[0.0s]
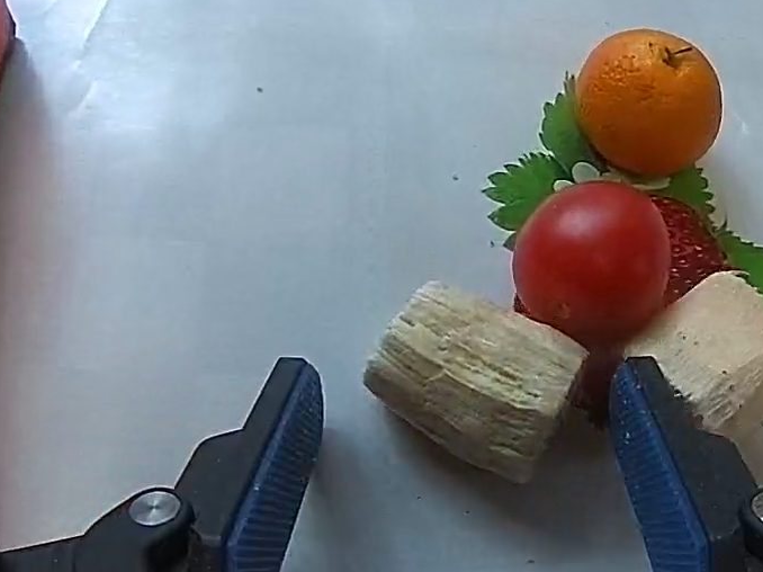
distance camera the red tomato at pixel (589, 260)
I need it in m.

0.125

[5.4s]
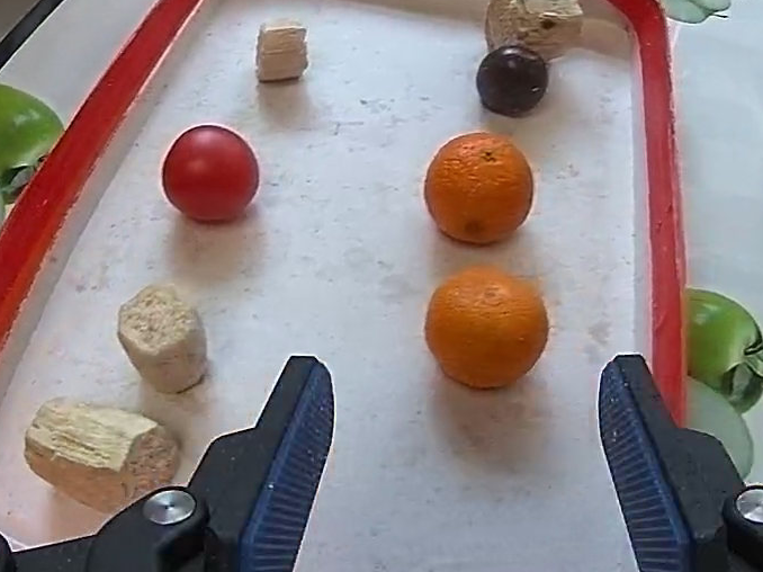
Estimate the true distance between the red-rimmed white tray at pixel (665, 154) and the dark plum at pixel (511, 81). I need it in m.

0.065

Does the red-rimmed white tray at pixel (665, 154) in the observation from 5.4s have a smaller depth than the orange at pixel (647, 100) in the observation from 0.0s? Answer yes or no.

no

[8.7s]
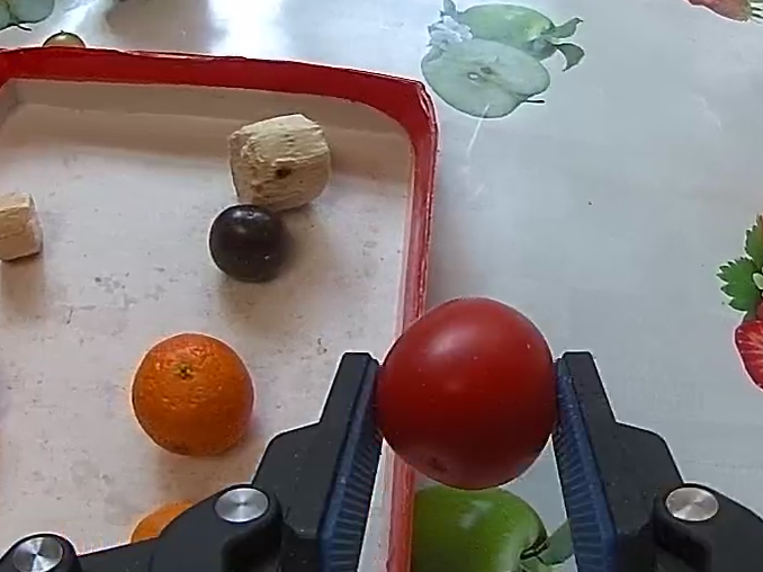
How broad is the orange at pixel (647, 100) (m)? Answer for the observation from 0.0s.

0.035

